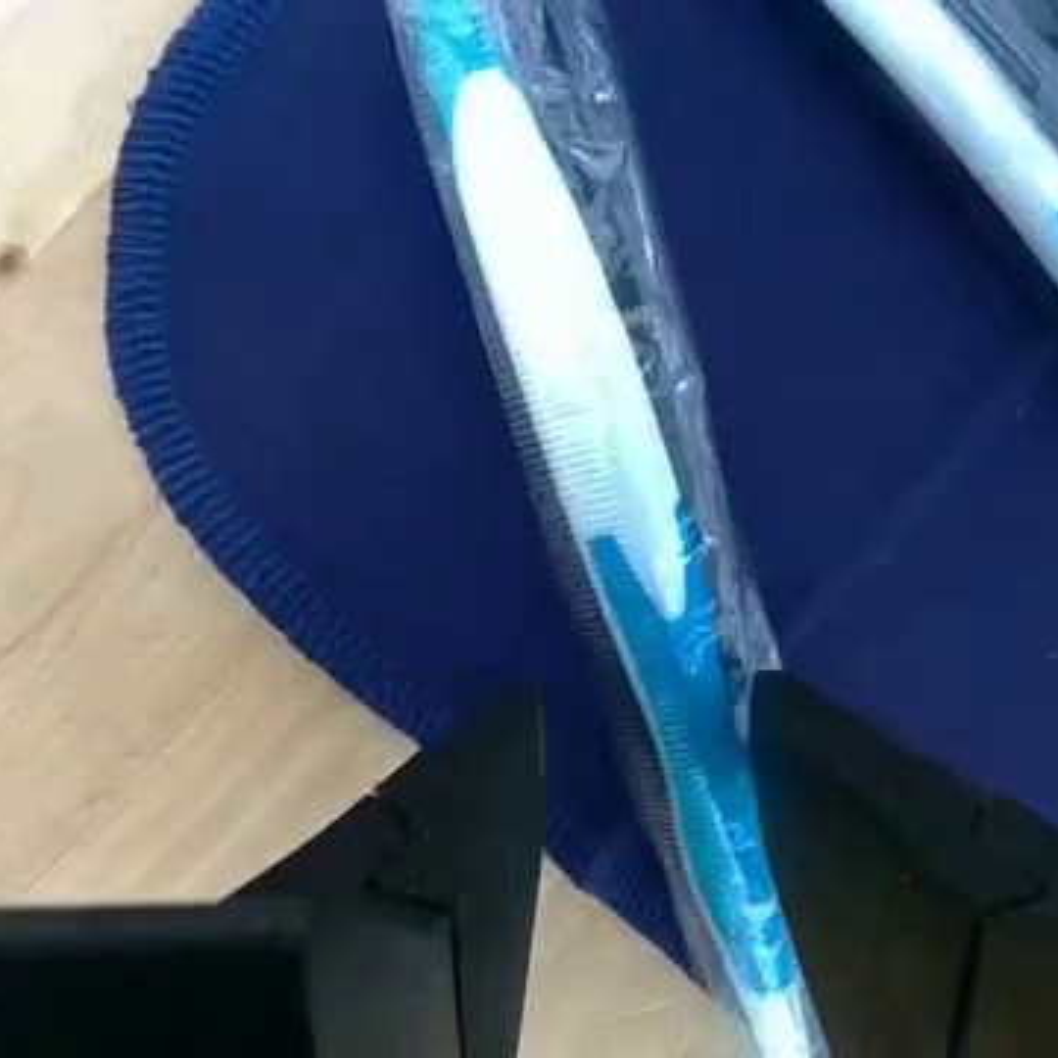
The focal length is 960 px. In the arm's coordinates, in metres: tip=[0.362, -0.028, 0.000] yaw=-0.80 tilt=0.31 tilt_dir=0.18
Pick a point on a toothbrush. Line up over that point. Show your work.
Toothbrush: pixel (589, 409)
Spot straight below the gripper: (642, 704)
Offset right in the image ~ -0.006 m
Offset up in the image ~ 0.034 m
Image right, in the arm's axes = (cos(yaw), sin(yaw)) = (cos(-0.80), sin(-0.80)) = (0.697, -0.717)
Image up, in the arm's axes = (-sin(yaw), cos(yaw)) = (0.717, 0.697)
Move = offset right * image right + offset up * image up = -0.006 * (0.697, -0.717) + 0.034 * (0.717, 0.697) = (0.020, 0.028) m
Target = tip + move = (0.362, -0.028) + (0.020, 0.028) = (0.382, 0.000) m
Length of the move = sqrt(0.020**2 + 0.028**2) = 0.034 m
Lined up to begin with (within 0.02 m)? 0.034 >= 0.02, so no
